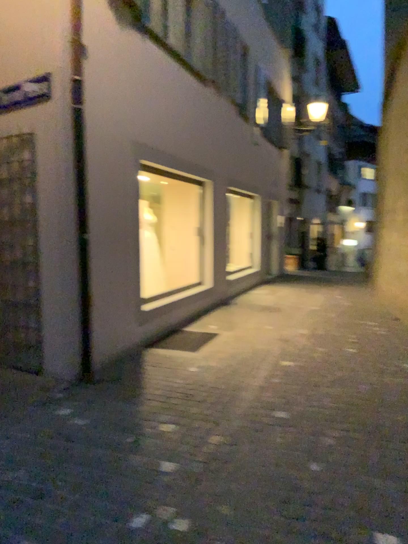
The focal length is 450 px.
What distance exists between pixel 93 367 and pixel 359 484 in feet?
8.68

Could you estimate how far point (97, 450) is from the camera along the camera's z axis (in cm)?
267

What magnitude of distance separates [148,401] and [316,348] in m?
2.06

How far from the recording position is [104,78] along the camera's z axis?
438 centimetres

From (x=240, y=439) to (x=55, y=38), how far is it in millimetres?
3326

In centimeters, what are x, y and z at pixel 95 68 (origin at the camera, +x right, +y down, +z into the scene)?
(-100, -184, 422)

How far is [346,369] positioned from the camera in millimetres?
4039

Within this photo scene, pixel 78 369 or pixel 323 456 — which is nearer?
pixel 323 456

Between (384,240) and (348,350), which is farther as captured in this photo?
(348,350)

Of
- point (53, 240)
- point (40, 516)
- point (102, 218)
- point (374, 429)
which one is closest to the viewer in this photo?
point (40, 516)

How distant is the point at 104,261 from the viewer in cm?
445

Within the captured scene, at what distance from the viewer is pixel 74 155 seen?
4008 millimetres

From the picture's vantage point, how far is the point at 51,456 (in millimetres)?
2582

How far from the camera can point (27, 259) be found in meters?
4.01

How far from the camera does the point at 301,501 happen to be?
2186 mm

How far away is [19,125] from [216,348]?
2.91 m

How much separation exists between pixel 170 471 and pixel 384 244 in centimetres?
173

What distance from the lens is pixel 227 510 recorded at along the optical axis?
2.15 metres

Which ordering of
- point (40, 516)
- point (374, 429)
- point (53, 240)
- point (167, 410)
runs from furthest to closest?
point (53, 240) > point (167, 410) > point (374, 429) > point (40, 516)

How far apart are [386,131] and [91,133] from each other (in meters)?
3.12

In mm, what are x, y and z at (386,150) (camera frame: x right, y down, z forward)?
(657, -412, 1624)

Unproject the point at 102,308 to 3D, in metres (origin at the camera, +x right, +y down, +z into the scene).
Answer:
(-0.98, 0.41, 4.42)

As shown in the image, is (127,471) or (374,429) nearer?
(127,471)
